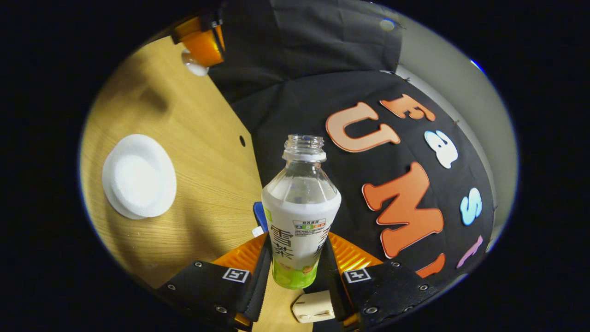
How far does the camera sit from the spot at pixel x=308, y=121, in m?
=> Approximately 0.638 metres.
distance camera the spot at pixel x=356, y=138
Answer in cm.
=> It's 56.2 centimetres away.
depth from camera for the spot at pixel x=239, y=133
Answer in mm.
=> Its depth is about 607 millimetres.
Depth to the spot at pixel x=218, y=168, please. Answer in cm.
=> Depth: 35.4 centimetres.
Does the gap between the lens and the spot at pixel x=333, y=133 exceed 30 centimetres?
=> Yes.
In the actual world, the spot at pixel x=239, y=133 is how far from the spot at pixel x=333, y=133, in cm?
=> Around 40.7 centimetres.
